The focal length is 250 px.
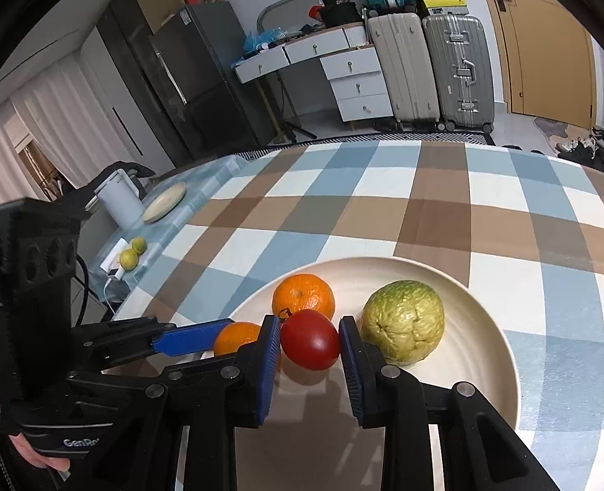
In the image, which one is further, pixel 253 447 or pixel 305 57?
pixel 305 57

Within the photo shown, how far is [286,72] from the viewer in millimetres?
1824

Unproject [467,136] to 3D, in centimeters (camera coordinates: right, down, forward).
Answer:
(95.9, -66.3, 115.3)

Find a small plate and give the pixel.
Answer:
(163, 203)

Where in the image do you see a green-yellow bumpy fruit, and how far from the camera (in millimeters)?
(403,322), 110 millimeters

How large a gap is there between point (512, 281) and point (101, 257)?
1192 mm

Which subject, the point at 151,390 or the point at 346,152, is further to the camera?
the point at 346,152

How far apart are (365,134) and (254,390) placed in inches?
67.77

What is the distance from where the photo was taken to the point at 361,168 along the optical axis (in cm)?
31.4

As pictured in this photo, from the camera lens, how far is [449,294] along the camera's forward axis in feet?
0.434

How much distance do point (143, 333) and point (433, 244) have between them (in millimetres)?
230

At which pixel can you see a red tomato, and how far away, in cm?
(311, 340), 10.8 cm

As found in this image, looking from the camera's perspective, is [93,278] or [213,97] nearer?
[93,278]

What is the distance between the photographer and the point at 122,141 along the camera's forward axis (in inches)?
103.13

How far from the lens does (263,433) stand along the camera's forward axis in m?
0.128

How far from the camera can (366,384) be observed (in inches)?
2.77

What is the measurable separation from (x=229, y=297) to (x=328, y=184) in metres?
0.184

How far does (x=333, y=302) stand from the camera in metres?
0.159

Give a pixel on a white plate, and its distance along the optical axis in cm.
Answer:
[478, 310], 11.5 cm

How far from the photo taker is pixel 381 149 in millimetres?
338

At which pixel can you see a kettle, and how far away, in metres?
(118, 198), 0.819 metres

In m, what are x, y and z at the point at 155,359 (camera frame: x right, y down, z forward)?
(-0.150, 0.113, 0.207)
